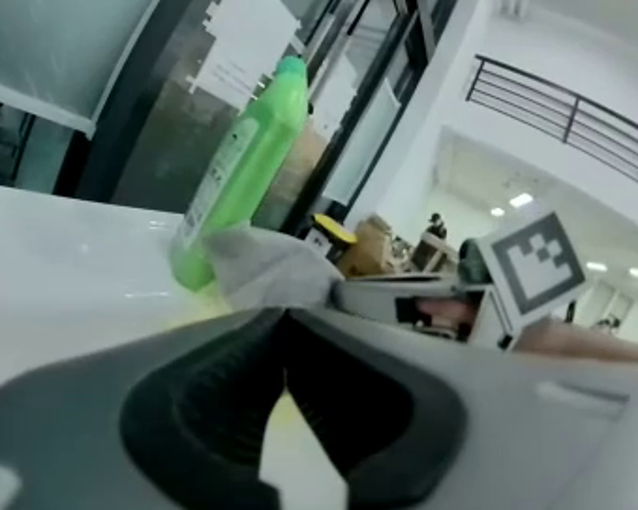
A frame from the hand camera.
**Question:** If I'm looking through this camera, how far away is the surface at 263,53 (metres)? Return JSON.
**Answer:** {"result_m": 1.06}

**Question:** If I'm looking through this camera, how far away is the surface at 34,169 (metres)? Return JSON.
**Answer:** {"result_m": 0.74}

**Question:** If I'm looking through this camera, how far away is the surface at 211,89 (metres)? Return JSON.
**Answer:** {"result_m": 0.99}

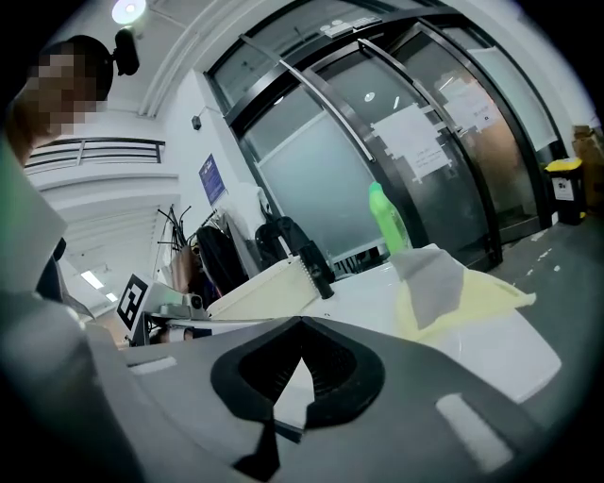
**Question:** If I'm looking through this camera, how far away is the surface at 360,200 (metres)? Return JSON.
**Answer:** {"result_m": 1.09}

**Question:** If I'm looking through this camera, how far away is the surface at 197,160 (metres)? Return JSON.
**Answer:** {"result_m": 1.25}

**Question:** If I'm looking through this camera, how far away is the surface at 322,156 (metres)? Return JSON.
**Answer:** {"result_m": 1.12}

